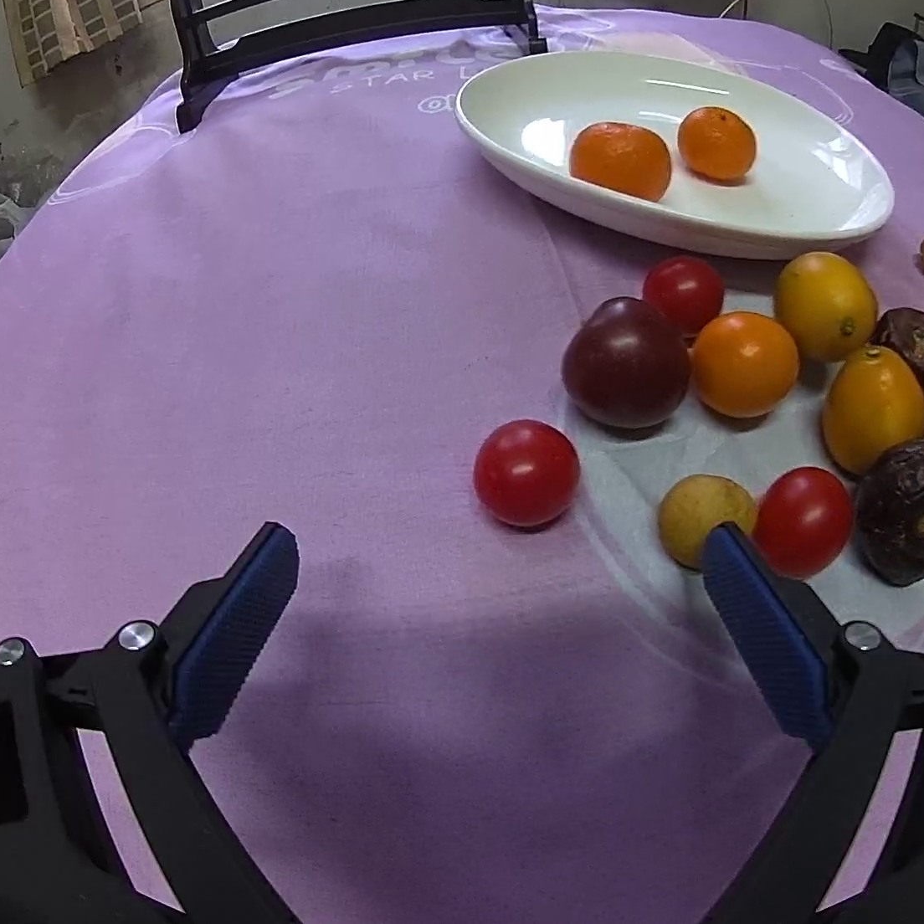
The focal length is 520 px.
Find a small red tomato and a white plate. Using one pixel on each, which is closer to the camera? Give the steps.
Small red tomato: at (527, 469), depth: about 12.7 cm
White plate: at (815, 190), depth: about 24.6 cm
Compare the depths: 12.7 < 24.6
Closer: small red tomato
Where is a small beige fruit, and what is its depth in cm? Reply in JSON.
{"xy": [699, 503], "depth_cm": 11.9}
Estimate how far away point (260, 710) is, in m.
0.106
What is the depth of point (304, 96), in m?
0.361
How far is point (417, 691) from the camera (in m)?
0.112
